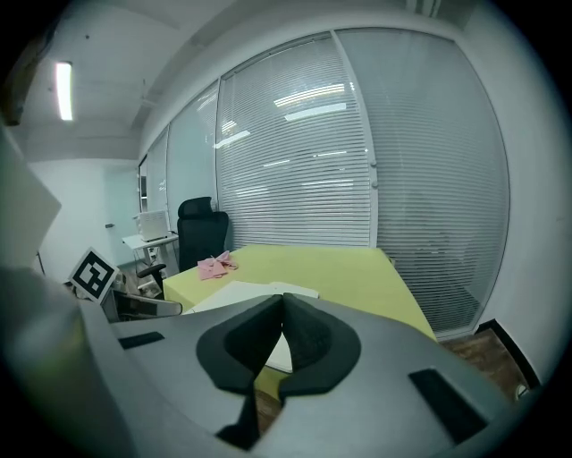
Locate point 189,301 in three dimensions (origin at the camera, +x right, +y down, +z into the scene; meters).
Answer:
(-0.267, 0.206, 0.293)

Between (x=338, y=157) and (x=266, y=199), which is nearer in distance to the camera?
(x=338, y=157)

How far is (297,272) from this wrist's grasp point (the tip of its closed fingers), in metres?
0.368

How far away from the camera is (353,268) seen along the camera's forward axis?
17.13 inches

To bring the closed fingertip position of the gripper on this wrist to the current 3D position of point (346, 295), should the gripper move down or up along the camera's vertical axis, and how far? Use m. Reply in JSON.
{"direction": "down", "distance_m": 0.121}

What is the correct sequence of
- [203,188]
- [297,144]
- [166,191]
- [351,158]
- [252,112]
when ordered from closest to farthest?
[351,158]
[297,144]
[252,112]
[203,188]
[166,191]

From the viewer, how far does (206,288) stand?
0.364 m

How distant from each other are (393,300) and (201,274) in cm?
62.1

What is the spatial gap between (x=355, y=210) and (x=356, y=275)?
1.200ft

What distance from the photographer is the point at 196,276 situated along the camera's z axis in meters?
0.437

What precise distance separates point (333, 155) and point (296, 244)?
0.539 meters

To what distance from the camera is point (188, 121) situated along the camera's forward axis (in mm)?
1067

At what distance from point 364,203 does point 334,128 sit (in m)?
0.432

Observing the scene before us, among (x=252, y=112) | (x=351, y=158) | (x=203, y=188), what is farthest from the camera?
(x=203, y=188)

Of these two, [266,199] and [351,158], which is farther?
[266,199]

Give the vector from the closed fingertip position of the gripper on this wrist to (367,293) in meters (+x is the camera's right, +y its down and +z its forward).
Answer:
(0.213, 0.118, 0.186)

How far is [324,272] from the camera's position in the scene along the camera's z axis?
438 mm

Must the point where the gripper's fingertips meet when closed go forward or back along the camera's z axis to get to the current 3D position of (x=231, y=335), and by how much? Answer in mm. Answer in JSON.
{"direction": "back", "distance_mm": 54}

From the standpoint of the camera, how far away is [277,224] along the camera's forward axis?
820 millimetres

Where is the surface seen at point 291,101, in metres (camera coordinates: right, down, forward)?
(0.032, -0.781, 0.662)

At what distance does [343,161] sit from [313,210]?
305 mm

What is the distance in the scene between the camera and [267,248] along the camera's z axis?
2.522 ft

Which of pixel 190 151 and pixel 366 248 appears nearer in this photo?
pixel 366 248

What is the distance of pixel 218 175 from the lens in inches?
37.85

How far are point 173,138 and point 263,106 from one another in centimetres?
137.1

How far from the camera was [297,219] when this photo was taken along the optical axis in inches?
30.16

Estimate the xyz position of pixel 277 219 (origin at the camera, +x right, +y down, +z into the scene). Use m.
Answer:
(-0.056, -0.043, 0.815)
